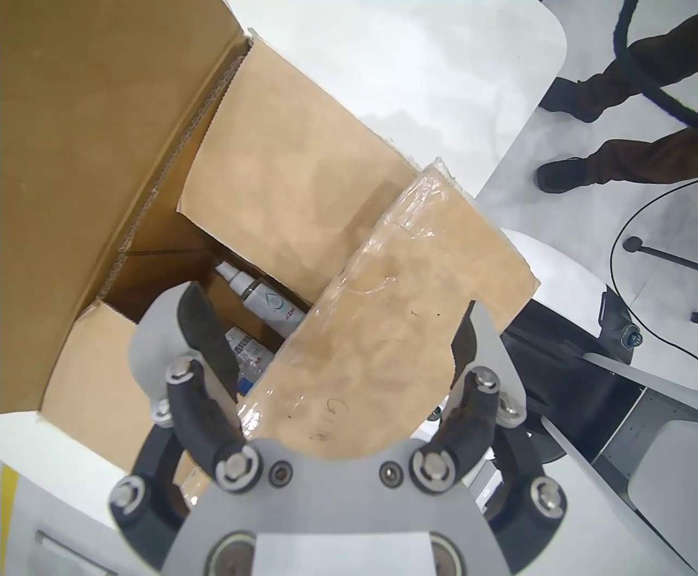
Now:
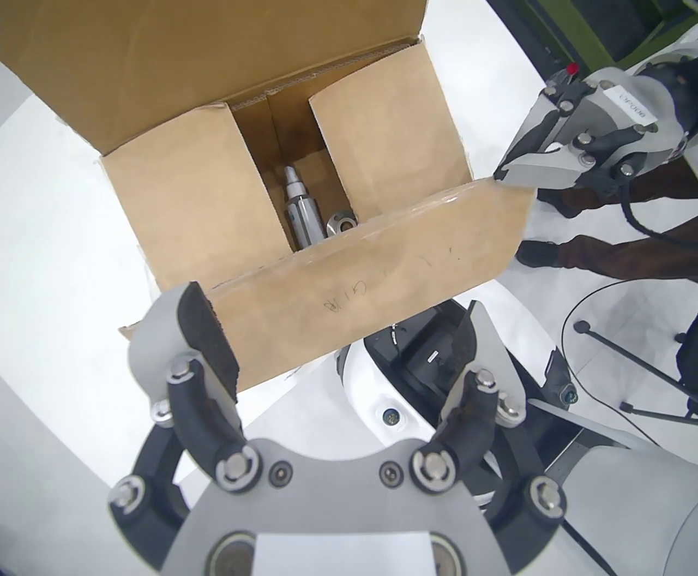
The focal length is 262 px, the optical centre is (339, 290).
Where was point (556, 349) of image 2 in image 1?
[607, 289]
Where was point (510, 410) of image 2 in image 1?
on the gripper
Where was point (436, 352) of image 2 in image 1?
hidden
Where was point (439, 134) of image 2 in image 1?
[348, 133]
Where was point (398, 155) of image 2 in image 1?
[301, 184]
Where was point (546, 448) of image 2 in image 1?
[614, 406]
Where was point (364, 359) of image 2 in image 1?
hidden
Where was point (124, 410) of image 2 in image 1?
hidden
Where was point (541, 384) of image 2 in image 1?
[596, 334]
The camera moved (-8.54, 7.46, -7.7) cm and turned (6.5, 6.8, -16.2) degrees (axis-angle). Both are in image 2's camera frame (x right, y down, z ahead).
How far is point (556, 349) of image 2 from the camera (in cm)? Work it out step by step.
Match in image 1: (607, 289)
Lens distortion: too large to triangulate
Depth by eye ≈ 76.4 cm
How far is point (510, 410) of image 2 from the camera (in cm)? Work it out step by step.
Match in image 1: it moves with the camera, so can't triangulate
Depth by eye ≈ 7.8 cm
